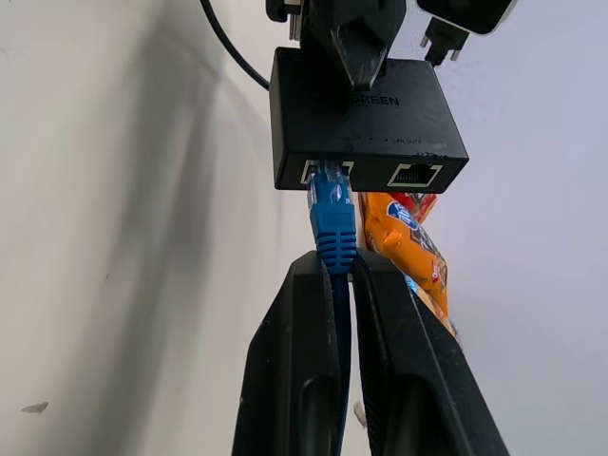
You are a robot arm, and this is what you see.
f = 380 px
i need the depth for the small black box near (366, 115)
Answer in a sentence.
It's roughly 0.115 meters from the lens.
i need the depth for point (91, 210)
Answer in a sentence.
It's roughly 0.144 meters from the lens.
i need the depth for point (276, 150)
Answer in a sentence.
It's roughly 0.119 meters from the lens.
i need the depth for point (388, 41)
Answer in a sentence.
It's roughly 0.125 meters from the lens.
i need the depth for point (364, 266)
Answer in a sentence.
It's roughly 0.086 meters from the lens.
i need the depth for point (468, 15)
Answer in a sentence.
It's roughly 0.147 meters from the lens.
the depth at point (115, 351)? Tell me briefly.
About 0.137 meters from the camera.
